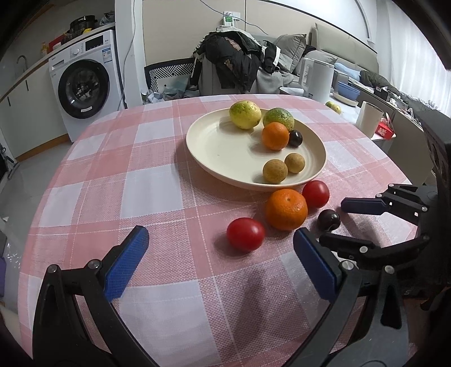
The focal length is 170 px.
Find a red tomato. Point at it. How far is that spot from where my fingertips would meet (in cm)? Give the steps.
Where the fingertips would meet: pixel (220, 221), depth: about 13.1 cm
Red tomato: pixel (245, 232), depth: about 13.1 cm
Forward = object depth - fingertip depth = 13.1 - 13.1 = 0.0 cm
Right of the fingertips: about 2.0 cm
Down from the fingertips: about 0.9 cm
Total distance = sqrt(forward^2 + right^2 + down^2) = sqrt(0.0^2 + 2.0^2 + 0.9^2) = 2.2 cm
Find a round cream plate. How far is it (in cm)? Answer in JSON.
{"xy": [234, 154], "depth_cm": 23.5}
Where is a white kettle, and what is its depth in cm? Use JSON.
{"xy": [317, 84], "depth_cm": 68.2}
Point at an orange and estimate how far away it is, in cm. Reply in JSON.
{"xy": [285, 211], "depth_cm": 14.0}
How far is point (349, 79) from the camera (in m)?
1.28
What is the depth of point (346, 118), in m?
0.62
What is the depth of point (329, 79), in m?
0.65
